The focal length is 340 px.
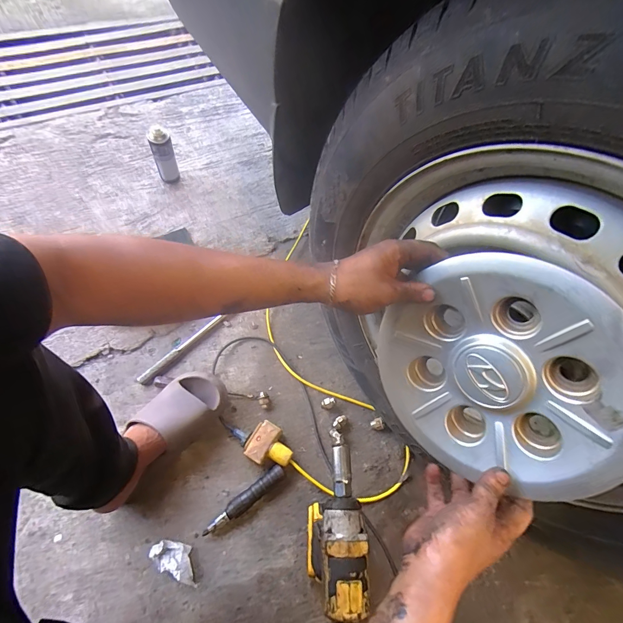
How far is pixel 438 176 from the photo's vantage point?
0.374 meters

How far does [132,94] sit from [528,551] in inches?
60.00

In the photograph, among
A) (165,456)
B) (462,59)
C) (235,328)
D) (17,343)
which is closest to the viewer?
(17,343)

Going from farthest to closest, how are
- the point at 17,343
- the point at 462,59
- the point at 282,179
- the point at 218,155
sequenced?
the point at 218,155 → the point at 282,179 → the point at 462,59 → the point at 17,343

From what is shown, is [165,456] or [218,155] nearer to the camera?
[165,456]

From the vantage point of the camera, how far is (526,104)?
26.3 cm

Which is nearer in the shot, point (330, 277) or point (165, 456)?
point (330, 277)

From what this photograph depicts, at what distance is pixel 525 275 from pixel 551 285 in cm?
2.2

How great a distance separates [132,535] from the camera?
61.4 centimetres

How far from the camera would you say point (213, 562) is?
60.6cm

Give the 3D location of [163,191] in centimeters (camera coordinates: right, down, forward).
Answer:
(-40.5, -32.9, 92.9)

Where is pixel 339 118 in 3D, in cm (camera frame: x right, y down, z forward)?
(3.6, -24.7, 43.2)

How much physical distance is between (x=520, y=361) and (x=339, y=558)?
31.7 centimetres

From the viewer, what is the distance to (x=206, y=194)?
3.102 ft

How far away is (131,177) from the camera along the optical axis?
935mm

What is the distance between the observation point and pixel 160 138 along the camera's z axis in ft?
2.648

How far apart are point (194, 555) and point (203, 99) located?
1.218m

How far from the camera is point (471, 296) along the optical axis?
347mm

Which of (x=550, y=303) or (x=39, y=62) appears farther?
(x=39, y=62)

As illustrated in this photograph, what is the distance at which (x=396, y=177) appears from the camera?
1.291 feet

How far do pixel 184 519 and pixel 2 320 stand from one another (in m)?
0.553

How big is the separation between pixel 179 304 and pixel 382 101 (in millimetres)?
297

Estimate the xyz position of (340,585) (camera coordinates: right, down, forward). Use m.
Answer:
(0.035, 0.327, 0.405)
